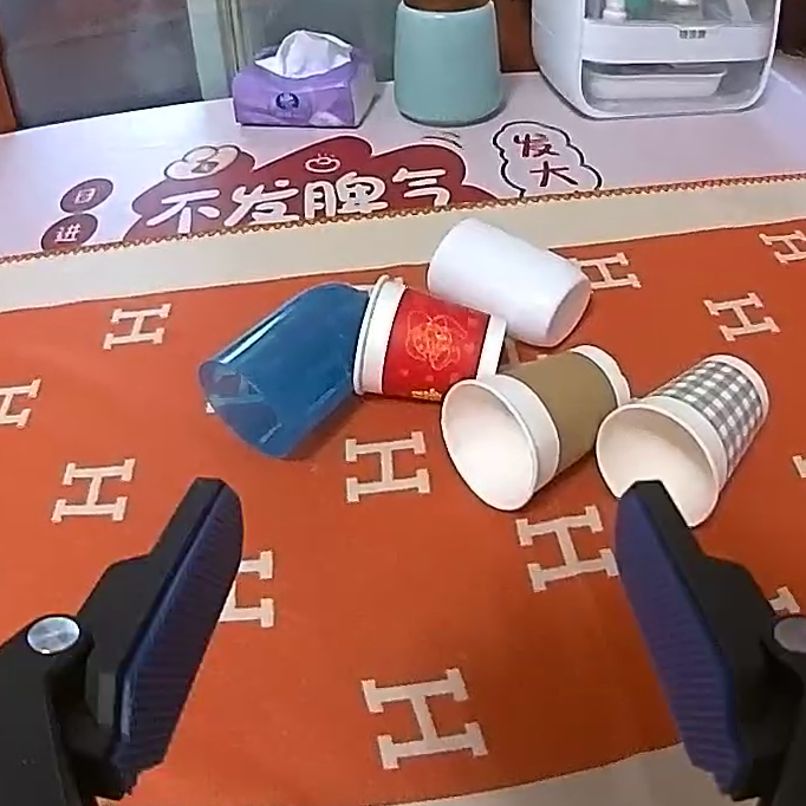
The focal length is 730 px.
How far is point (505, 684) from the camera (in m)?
0.296
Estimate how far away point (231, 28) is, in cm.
83.3
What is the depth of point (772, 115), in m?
0.774
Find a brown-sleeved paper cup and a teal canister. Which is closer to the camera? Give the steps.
Brown-sleeved paper cup: pixel (530, 423), depth ≈ 33.6 cm
Teal canister: pixel (444, 47), depth ≈ 68.8 cm
Compare the depths: 33.6 < 68.8
Answer: brown-sleeved paper cup
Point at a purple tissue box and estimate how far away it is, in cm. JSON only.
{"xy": [301, 84], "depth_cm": 72.4}
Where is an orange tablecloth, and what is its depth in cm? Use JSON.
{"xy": [37, 496], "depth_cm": 37.3}
